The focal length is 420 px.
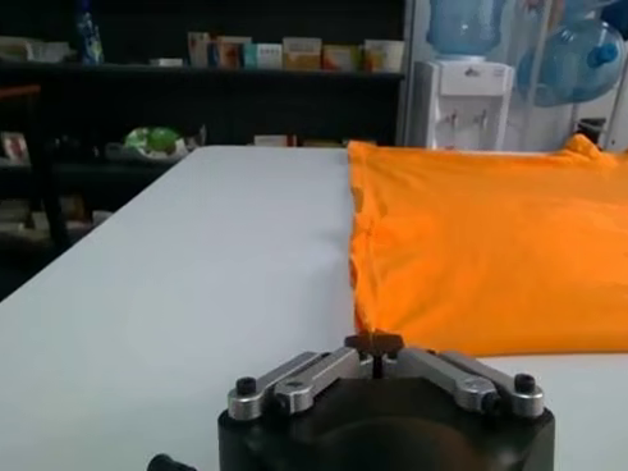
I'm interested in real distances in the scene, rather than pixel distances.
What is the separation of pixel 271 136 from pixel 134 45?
0.65 meters

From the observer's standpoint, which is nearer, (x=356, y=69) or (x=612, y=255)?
(x=612, y=255)

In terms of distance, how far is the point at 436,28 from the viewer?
1483 mm

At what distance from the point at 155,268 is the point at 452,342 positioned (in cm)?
21.5

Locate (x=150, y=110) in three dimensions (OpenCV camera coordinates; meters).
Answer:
(-0.691, -0.528, 1.854)

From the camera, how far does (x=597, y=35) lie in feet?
4.60

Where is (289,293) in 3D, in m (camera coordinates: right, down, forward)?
(-0.016, 0.039, 0.284)

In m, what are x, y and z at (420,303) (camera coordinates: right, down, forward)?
(0.069, 0.045, 0.270)

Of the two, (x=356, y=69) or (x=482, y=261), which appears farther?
(x=356, y=69)

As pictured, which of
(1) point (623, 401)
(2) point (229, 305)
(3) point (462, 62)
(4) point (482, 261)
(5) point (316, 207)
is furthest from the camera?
(3) point (462, 62)

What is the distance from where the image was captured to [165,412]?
195 mm

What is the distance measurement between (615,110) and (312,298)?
1.71 meters

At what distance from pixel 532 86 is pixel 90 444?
1.69m

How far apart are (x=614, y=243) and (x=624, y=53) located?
4.846ft

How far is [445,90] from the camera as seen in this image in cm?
142.8

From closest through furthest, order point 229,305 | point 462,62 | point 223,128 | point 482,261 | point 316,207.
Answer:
point 229,305 → point 482,261 → point 316,207 → point 462,62 → point 223,128

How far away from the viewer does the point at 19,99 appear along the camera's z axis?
1.46 m

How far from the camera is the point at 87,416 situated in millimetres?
194

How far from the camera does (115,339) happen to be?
24.4 centimetres

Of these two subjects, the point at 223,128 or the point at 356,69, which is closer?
the point at 356,69

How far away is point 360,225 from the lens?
0.37 m

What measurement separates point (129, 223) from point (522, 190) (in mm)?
413

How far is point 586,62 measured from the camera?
133.4 centimetres
